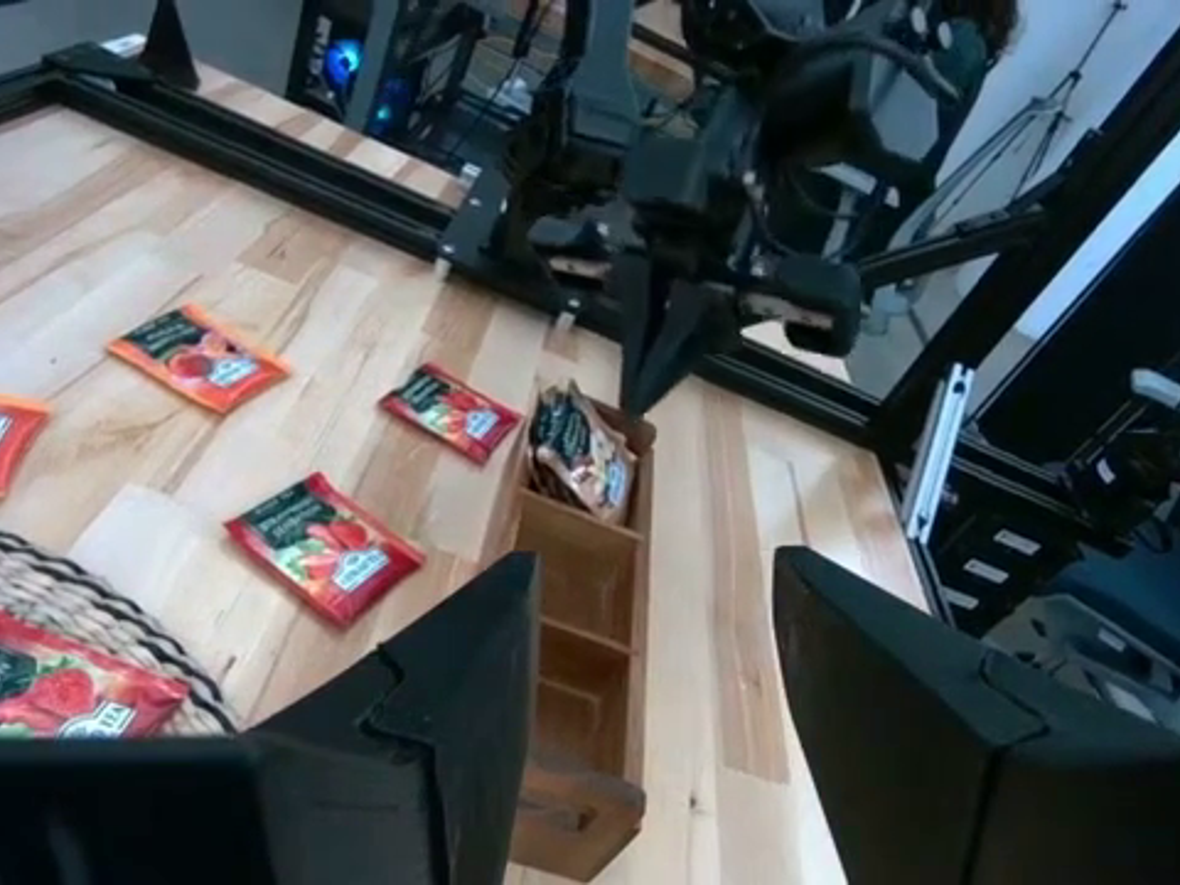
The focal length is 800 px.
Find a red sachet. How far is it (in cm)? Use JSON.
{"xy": [325, 549], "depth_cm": 38.4}
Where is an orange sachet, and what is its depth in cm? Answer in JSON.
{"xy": [183, 345], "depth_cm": 44.8}
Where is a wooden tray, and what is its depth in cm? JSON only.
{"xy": [581, 797], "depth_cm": 28.0}
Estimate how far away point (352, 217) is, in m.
0.632
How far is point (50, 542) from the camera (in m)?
0.332
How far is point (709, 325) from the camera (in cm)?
42.3
